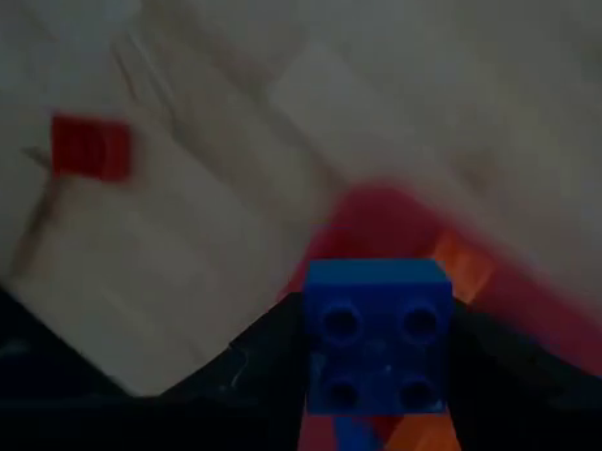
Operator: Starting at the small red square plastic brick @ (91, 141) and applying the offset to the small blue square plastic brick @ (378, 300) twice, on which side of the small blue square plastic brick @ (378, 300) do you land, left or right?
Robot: right
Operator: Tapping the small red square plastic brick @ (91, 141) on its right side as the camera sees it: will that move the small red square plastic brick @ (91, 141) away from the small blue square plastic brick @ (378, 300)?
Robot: yes
